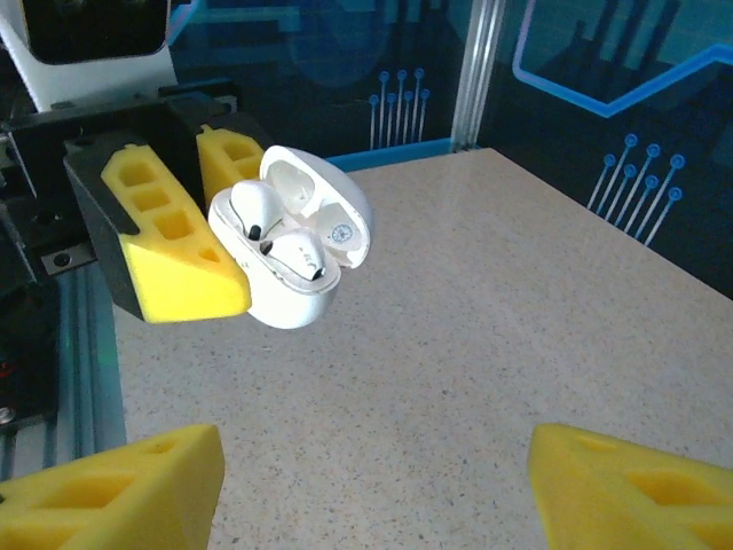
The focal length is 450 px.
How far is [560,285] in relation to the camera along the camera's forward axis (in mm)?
575

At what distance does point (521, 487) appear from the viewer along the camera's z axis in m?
0.369

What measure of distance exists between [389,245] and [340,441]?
303 mm

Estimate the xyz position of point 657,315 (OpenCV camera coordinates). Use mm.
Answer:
(353, 44, 541)

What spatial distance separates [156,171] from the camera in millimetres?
144

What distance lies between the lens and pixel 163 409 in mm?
406

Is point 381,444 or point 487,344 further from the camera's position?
point 487,344

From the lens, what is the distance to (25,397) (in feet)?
1.292

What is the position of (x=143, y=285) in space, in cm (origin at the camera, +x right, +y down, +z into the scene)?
(-6.8, 0.2, 13.6)

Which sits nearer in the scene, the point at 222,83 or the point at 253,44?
the point at 222,83

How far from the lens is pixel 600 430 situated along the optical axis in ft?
1.358

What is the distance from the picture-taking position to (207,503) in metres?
0.087

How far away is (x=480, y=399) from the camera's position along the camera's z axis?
0.434 metres

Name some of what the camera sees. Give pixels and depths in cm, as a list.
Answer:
- single lid [335,219]: 13.5 cm
- earbuds [296,253]: 12.7 cm

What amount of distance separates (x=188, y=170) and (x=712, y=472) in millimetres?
183

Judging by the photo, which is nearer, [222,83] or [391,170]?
[222,83]

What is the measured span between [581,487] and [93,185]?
14.6 cm

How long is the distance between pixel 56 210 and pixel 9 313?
1.038 feet
